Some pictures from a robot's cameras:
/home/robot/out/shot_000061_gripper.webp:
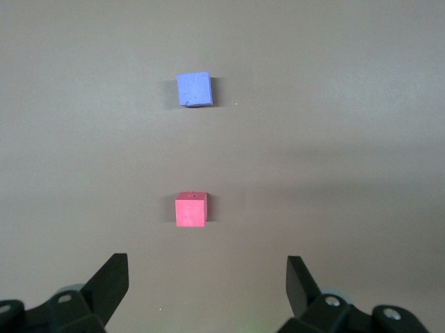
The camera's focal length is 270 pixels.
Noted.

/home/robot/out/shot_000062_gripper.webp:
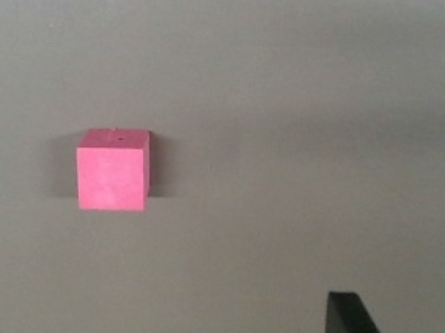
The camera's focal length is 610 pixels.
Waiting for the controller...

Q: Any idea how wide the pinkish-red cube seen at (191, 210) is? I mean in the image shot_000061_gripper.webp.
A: Roughly 6.5 cm
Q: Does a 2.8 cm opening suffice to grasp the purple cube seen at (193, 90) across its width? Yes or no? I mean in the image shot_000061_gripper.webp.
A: No
